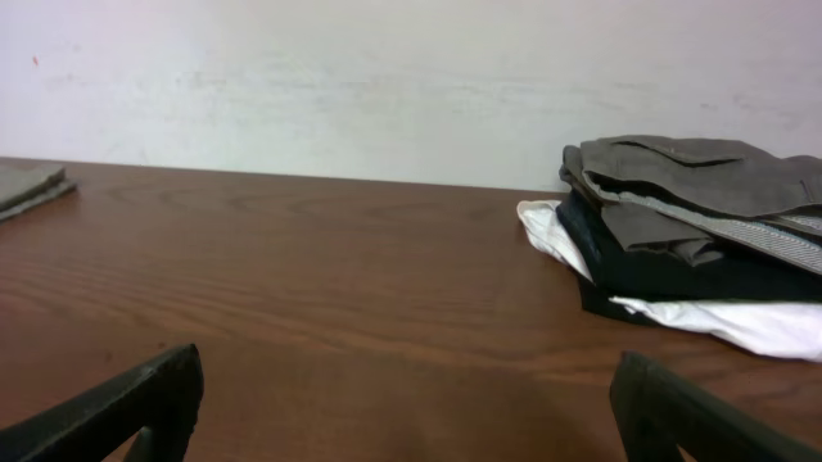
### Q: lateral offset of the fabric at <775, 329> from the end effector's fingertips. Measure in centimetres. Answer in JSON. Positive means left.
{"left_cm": -28.0}

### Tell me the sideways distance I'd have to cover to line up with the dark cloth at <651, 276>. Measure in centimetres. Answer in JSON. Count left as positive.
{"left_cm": -20.2}

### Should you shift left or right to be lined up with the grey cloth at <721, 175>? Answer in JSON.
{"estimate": "right"}

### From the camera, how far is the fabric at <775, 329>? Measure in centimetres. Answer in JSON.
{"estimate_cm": 31.5}

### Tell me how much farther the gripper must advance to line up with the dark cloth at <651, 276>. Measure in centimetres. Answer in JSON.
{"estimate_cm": 22.8}

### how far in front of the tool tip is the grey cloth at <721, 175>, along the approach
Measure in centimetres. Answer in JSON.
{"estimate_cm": 29.3}

